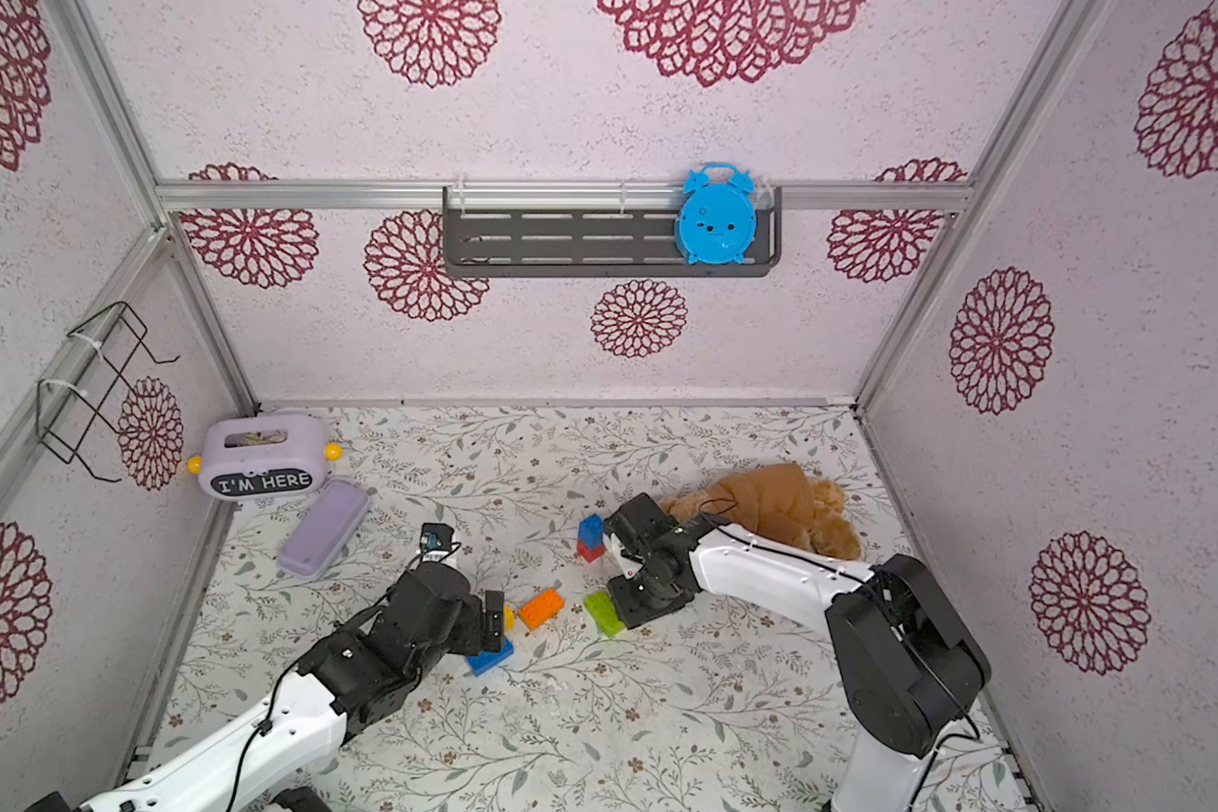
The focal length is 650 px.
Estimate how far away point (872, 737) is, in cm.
52.6
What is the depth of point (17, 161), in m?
0.71
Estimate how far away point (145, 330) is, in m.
0.87
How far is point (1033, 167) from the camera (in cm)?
87.7
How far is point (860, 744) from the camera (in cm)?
58.2
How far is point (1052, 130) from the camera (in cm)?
84.9
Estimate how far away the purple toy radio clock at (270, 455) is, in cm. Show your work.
Real size: about 23.0 cm
Edges: (199, 455), (342, 455)
Size in the image = 342 - 199 = 143 px
Distance = focal length * real size / size in the image = 650 * 23.0 / 143 = 104.5 cm
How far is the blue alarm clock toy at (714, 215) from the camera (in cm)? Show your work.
Real size: about 11.0 cm
Edges: (675, 215), (754, 215)
Size in the image = 754 - 675 = 79 px
Distance = focal length * real size / size in the image = 650 * 11.0 / 79 = 90.5 cm
